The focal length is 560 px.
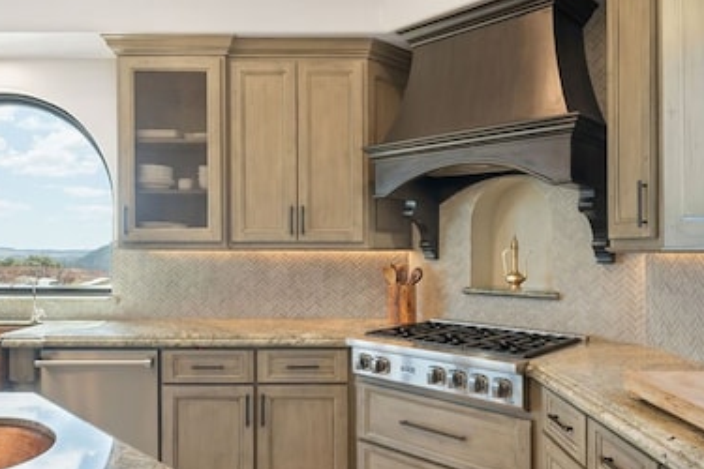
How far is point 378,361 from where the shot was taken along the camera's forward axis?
2716 mm

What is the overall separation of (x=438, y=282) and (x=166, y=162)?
1.78 m

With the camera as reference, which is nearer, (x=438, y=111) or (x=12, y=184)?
(x=438, y=111)

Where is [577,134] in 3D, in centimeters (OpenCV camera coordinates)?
(92, -41, 228)

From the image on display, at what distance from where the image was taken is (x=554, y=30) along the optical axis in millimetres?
2516

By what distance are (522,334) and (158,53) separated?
101 inches

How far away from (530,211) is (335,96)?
1.28 m

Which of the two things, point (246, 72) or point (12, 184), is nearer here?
point (246, 72)

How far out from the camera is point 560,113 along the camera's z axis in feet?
7.73

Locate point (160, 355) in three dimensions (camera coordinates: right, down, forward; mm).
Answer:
(-1014, 646, 2974)

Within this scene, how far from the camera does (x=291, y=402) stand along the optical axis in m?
2.94

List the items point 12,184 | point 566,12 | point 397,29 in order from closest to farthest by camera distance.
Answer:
1. point 566,12
2. point 397,29
3. point 12,184

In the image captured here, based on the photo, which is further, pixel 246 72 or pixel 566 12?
pixel 246 72

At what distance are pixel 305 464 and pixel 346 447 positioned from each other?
0.24 m

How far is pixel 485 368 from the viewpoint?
90.8 inches

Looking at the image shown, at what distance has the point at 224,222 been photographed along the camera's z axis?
3261mm

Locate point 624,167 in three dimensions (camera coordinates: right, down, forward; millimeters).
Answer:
(1062, -258, 2160)

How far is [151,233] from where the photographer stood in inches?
129

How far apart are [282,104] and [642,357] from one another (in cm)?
226

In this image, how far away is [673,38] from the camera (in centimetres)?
197

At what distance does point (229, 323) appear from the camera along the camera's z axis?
11.1ft

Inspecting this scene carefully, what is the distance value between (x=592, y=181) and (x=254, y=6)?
6.88ft

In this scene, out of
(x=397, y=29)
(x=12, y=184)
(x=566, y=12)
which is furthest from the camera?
(x=12, y=184)
